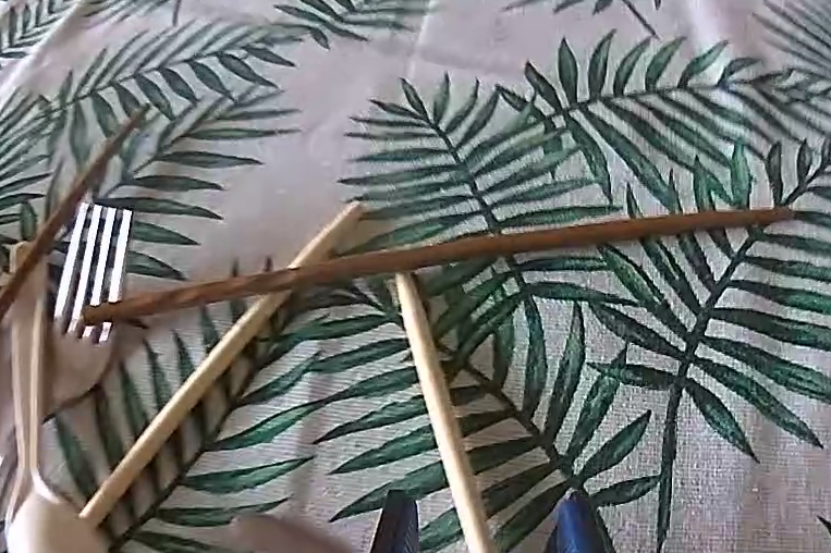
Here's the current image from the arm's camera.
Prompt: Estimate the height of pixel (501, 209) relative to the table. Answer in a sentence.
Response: Measured up from the table, pixel (501, 209) is at 0.0 cm.

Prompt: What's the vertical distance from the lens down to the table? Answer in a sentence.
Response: The camera is 14.5 cm above the table.

